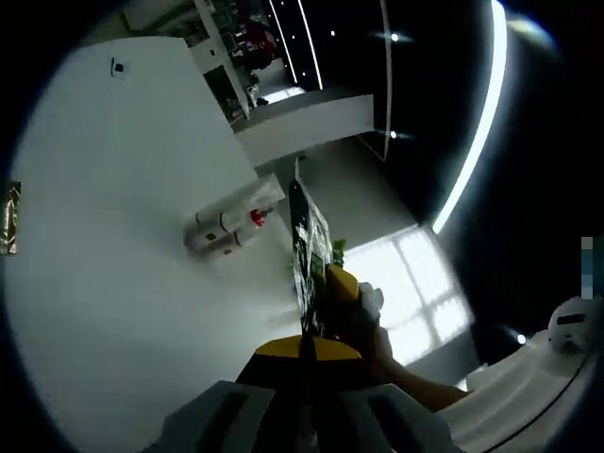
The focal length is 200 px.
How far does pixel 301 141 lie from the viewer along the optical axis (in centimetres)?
260.9

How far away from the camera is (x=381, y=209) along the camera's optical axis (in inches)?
110.90

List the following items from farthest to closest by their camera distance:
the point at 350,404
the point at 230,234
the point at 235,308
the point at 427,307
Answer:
1. the point at 427,307
2. the point at 235,308
3. the point at 230,234
4. the point at 350,404

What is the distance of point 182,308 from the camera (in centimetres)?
23.4

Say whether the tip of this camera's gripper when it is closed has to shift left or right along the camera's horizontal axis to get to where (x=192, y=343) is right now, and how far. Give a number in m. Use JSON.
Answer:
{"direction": "left", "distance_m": 0.162}

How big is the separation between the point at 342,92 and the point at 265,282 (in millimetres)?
2953

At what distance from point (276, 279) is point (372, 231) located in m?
2.152

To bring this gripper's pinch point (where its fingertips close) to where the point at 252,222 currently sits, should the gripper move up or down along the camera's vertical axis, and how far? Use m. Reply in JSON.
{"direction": "up", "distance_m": 0.093}

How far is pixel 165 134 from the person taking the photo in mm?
286

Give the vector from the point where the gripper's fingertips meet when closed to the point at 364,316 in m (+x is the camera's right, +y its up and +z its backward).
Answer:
(0.065, -0.030, -0.087)

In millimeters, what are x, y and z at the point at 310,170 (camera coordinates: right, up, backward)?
(8, 1320, -3294)

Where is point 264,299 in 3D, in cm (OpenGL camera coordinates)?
(-13.7, -16.3, -58.5)

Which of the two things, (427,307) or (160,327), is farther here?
(427,307)

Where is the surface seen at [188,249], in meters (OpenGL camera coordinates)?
(-0.209, -0.006, -0.299)

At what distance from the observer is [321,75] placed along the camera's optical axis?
11.120ft

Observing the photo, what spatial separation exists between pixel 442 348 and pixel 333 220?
92.18 inches

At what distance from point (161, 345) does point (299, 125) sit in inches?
112.13

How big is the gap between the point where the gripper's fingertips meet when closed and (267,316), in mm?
472

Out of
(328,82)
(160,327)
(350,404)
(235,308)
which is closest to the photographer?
(350,404)

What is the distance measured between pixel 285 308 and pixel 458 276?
8.491ft

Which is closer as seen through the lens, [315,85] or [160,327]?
[160,327]

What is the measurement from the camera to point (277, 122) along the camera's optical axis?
2270 millimetres

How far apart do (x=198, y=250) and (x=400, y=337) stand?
7.927 feet

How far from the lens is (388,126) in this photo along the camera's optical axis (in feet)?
7.939

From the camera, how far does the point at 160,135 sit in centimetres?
26.8

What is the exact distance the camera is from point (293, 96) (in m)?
2.403

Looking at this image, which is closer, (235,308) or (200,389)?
(200,389)
